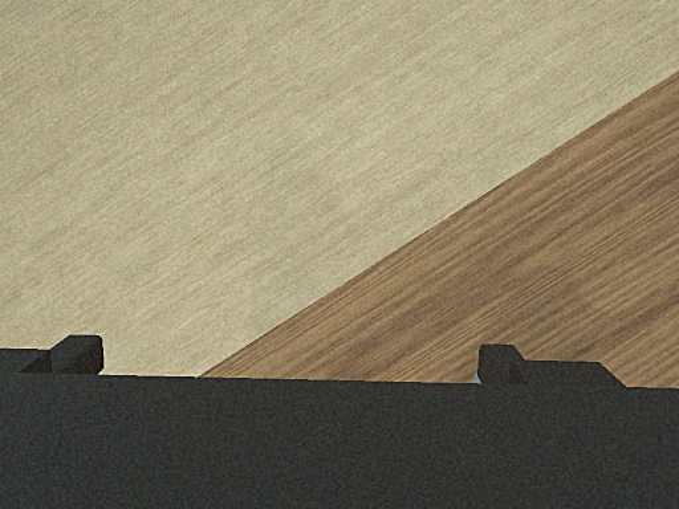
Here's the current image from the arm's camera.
My fingers reach the surface at 524,222 once I move 11.7 centimetres right, 1.0 centimetres up and 18.0 centimetres forward.
Of the surface at 650,279 and the surface at 659,85, the fingers are closer to the surface at 650,279.
